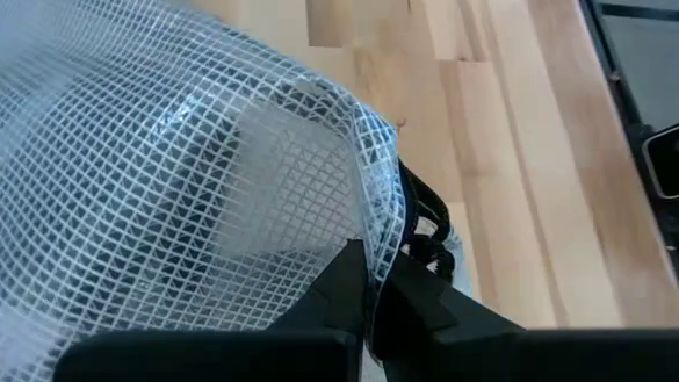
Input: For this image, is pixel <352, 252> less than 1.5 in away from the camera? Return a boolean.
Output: false
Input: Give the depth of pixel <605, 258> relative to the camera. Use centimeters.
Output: 23.6 cm
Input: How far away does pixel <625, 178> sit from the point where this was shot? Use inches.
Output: 10.2 in
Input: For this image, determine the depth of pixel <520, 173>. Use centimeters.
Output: 24.3 cm
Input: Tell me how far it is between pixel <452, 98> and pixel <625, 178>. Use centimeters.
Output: 13.4 cm
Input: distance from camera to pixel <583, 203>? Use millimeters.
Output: 246 mm
